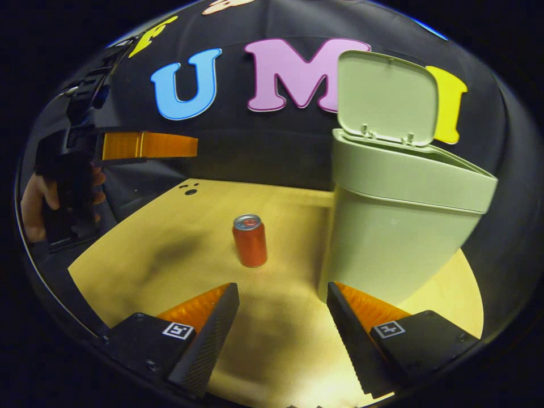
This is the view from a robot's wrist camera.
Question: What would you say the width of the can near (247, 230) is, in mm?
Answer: 58 mm, roughly.

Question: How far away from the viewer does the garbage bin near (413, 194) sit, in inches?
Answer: Estimated at 4.9 in.

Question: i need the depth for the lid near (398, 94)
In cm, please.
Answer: 19.4 cm, roughly.

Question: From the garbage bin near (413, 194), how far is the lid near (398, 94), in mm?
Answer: That's roughly 234 mm.

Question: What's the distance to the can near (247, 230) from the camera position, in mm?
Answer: That's 312 mm.

